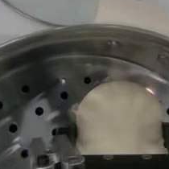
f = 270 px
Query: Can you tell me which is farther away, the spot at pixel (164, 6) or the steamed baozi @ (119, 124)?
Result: The spot at pixel (164, 6)
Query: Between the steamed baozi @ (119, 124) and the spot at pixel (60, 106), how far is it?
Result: 5.4 cm
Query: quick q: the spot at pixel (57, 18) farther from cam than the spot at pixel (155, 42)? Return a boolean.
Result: True
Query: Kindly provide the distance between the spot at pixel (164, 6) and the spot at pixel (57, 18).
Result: 17.7 cm
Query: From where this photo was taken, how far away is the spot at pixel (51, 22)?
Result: 38.9 cm
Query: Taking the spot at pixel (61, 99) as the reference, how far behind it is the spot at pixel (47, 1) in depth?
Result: 15.3 cm
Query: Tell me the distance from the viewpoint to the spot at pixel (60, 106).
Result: 23.7 cm
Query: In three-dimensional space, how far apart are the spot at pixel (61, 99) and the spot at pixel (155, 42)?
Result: 10.1 cm
